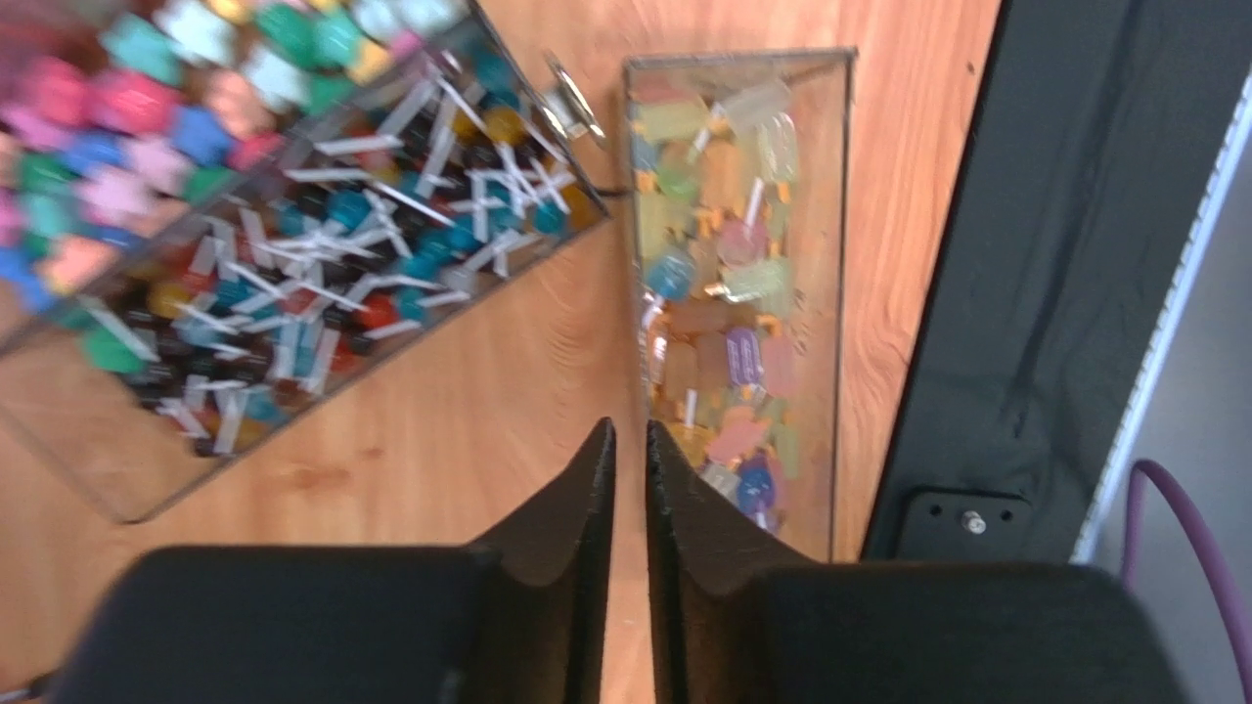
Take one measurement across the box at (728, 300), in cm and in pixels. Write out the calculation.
True size ≈ 9.9 cm
Edge pixels: (638, 296), (841, 305)
Size in pixels = √((841 - 638)² + (305 - 296)²) = 203 px
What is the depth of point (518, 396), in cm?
30.7
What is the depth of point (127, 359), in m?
0.272
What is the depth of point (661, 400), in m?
0.302
